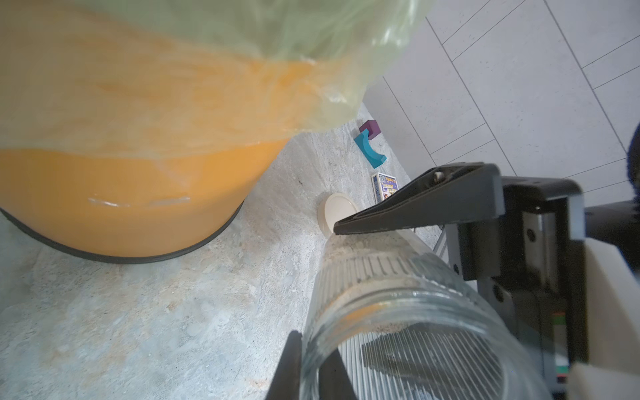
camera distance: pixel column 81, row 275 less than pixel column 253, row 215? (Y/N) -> Y
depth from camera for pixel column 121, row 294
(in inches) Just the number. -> 8.0
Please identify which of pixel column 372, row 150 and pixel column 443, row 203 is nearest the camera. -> pixel column 443, row 203
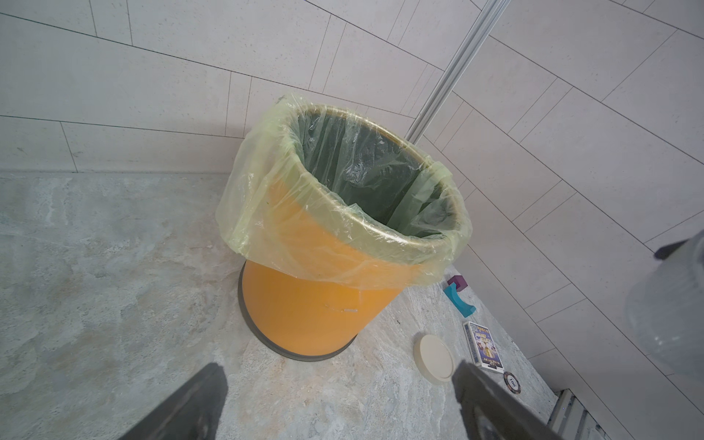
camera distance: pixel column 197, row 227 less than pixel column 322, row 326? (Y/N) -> N
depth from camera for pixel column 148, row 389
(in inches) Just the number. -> 10.9
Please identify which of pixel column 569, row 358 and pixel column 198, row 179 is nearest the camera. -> pixel column 198, row 179
